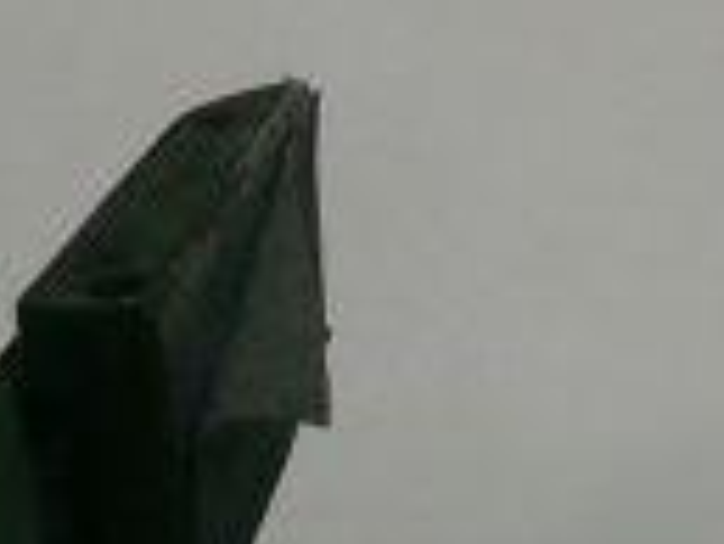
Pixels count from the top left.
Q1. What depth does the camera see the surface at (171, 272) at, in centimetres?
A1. 7.5cm

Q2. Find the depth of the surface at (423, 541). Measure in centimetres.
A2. 20.8cm

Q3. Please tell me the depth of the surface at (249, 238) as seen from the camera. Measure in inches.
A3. 3.4in

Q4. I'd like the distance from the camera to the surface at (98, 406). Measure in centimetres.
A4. 7.5cm

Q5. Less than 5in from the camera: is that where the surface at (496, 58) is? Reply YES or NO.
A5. NO

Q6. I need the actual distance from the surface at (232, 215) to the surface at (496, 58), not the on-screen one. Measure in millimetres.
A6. 224mm

